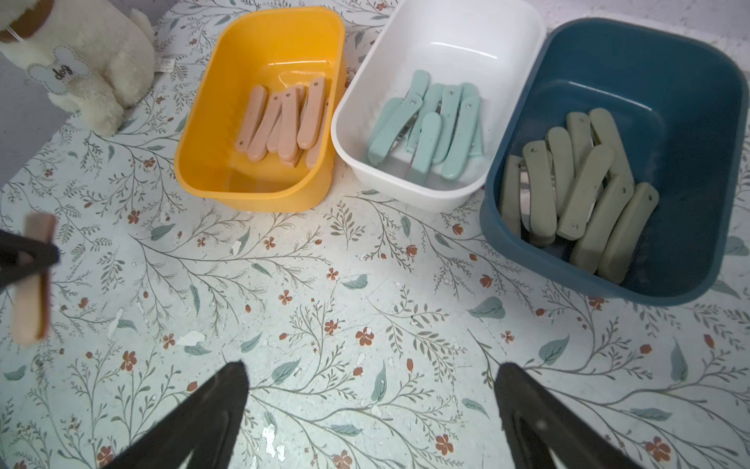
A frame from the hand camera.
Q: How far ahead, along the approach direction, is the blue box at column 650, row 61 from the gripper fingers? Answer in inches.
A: About 9.7 in, forward only.
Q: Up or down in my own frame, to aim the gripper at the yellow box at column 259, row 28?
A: Move up.
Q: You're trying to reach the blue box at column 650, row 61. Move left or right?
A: Pretty sure it's right.
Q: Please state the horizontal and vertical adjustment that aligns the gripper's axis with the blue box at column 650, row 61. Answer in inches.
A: Go 10.9 in to the right and 4.4 in up.
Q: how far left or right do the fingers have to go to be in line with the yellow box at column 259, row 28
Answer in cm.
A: I'd say 15.2 cm to the left.
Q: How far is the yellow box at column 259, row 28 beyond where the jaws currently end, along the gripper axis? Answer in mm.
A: About 358 mm along the axis.
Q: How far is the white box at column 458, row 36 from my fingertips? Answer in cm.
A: 39.3 cm away.
